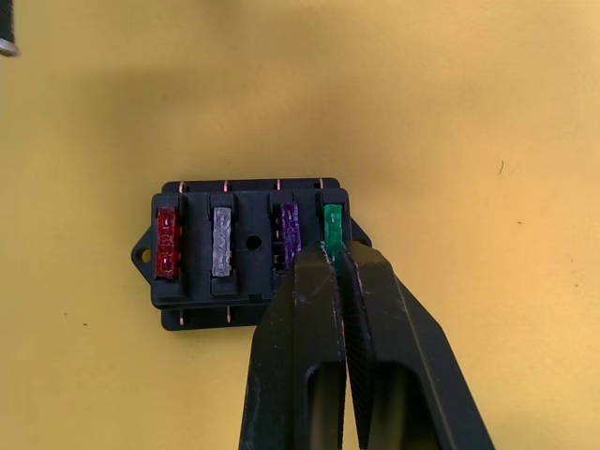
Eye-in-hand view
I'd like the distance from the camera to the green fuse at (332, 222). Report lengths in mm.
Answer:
111 millimetres
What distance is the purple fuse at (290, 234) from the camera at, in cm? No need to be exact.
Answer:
12 centimetres
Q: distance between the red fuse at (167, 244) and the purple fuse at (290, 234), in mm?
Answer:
37 millimetres
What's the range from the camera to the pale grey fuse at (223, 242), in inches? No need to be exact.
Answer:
4 inches
